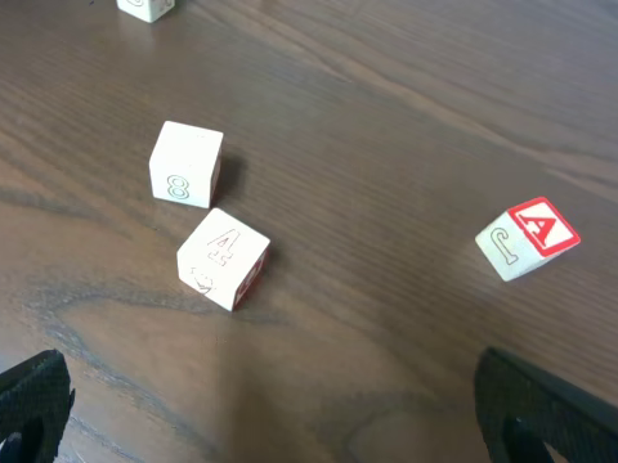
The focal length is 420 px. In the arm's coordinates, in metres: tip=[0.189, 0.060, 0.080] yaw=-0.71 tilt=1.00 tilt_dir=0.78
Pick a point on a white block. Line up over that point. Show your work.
White block: pixel (184, 162)
Spot straight below the gripper: (235, 431)
Error right in the image ≈ -0.032 m
Error up in the image ≈ 0.110 m
Image right, in the arm's axes = (cos(yaw), sin(yaw)) = (cos(-0.71), sin(-0.71)) = (0.758, -0.652)
Image up, in the arm's axes = (-sin(yaw), cos(yaw)) = (0.652, 0.758)
Move = error right × image right + error up × image up = -0.032 × (0.758, -0.652) + 0.110 × (0.652, 0.758) = (0.047, 0.104) m
Goal = tip + move = (0.189, 0.060) + (0.047, 0.104) = (0.236, 0.164) m
Length of the move = √(0.047² + 0.104²) = 0.114 m
Already lined up (within 0.02 m)? 0.114 ≥ 0.02, so no
